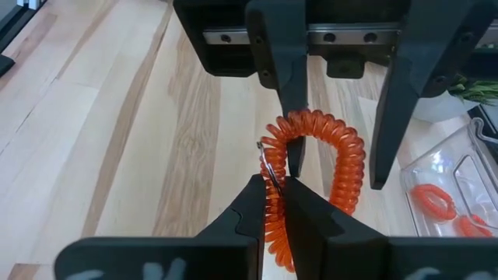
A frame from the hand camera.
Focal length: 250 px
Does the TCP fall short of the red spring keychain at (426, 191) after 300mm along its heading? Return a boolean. False
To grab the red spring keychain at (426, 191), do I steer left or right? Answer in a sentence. Relative to the gripper, the red spring keychain at (426, 191) is on the right.
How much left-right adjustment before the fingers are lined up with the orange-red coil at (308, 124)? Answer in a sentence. Lining my fingers up with the orange-red coil at (308, 124) takes a sideways move of 13mm right.
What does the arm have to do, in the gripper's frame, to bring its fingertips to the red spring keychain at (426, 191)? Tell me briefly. You'd move 232mm right, 130mm down and 205mm forward.
